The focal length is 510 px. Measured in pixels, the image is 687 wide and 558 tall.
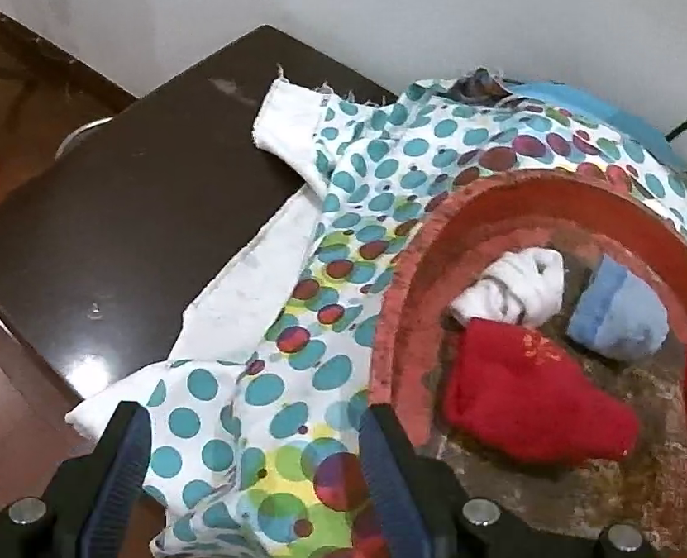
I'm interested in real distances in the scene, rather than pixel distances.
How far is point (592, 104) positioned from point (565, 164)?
10.1cm

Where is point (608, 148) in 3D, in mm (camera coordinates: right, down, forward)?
(229, -107, 378)

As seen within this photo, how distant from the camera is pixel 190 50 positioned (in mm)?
772

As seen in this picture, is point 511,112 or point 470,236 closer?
point 470,236

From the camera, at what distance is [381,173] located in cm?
44.2

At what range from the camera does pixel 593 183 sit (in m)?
0.33

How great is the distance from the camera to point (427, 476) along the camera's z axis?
0.300ft

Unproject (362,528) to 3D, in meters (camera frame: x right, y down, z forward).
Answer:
(0.013, 0.120, 0.226)

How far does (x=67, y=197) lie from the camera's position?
0.44m

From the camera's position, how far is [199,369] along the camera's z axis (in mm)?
356

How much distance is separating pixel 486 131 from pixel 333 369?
0.26 meters

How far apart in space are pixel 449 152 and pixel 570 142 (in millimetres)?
106

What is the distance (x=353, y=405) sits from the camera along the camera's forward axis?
254 mm

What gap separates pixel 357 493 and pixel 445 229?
0.15 m

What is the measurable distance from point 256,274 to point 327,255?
94 mm

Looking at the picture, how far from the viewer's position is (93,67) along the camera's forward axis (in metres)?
1.00

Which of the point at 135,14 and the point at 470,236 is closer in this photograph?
the point at 470,236

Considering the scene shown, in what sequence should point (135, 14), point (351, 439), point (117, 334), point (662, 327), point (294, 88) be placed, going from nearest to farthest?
point (351, 439) → point (662, 327) → point (117, 334) → point (294, 88) → point (135, 14)

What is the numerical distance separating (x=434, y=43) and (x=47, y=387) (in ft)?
2.61

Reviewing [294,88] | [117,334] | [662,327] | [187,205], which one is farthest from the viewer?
[294,88]

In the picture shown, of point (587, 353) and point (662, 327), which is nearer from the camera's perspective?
point (662, 327)

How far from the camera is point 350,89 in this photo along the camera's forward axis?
1.928 ft

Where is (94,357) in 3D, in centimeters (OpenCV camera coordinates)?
(-20.0, 6.5, 37.2)
